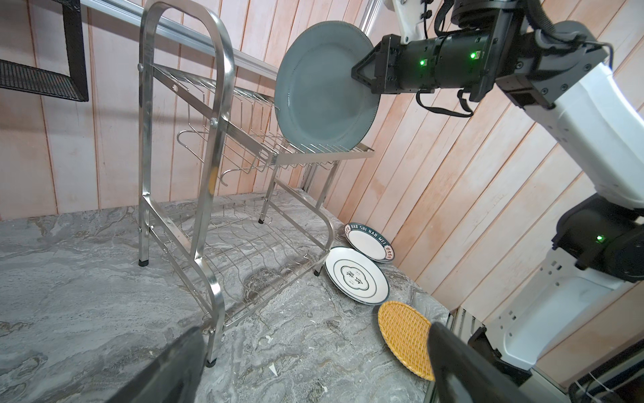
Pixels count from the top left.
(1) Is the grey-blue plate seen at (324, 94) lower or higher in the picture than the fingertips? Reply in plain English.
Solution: In the picture, the grey-blue plate seen at (324, 94) appears higher than the fingertips.
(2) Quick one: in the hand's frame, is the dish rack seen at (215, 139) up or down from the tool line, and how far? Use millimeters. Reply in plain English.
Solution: The up/down move of the end effector in its own frame that lines it up with the dish rack seen at (215, 139) is 41 millimeters up.
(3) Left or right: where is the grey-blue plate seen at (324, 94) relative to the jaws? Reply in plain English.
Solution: With respect to the fingers, the grey-blue plate seen at (324, 94) is located on the right.
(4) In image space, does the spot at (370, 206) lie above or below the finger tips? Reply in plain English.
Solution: The spot at (370, 206) appears above the finger tips in the camera image.
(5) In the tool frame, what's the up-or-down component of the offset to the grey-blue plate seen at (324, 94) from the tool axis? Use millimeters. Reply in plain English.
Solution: In gripper coordinates, the vertical delta from the gripper's pointing axis to the grey-blue plate seen at (324, 94) is 76 millimeters up.
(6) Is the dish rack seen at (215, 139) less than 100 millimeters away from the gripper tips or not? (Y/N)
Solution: N.
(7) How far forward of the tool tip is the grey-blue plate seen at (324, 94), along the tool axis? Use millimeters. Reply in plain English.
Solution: The forward offset of the grey-blue plate seen at (324, 94) from the gripper's fingertips along the gripper's pointing direction is 392 millimeters.
